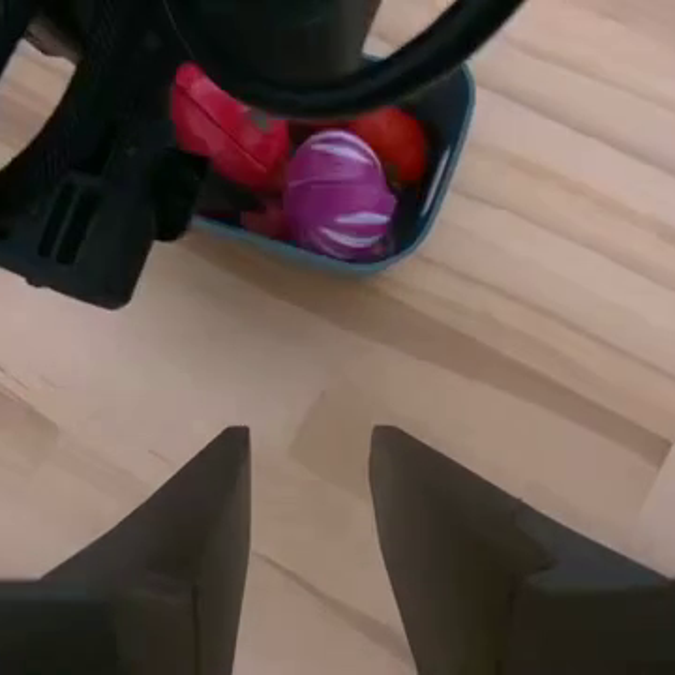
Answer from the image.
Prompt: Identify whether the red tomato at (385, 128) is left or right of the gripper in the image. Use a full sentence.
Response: Measured against the claw, the red tomato at (385, 128) lies right.

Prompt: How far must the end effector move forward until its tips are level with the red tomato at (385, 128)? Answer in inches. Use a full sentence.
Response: Counting only the direction the gripper points, the red tomato at (385, 128) is ahead of the jaw tips by 7.7 in.

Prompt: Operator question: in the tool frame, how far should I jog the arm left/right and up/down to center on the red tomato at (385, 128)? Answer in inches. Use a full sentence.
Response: Aligning the claw with the red tomato at (385, 128) in the end effector's frame takes 1.8 in to the right and 2.0 in up.

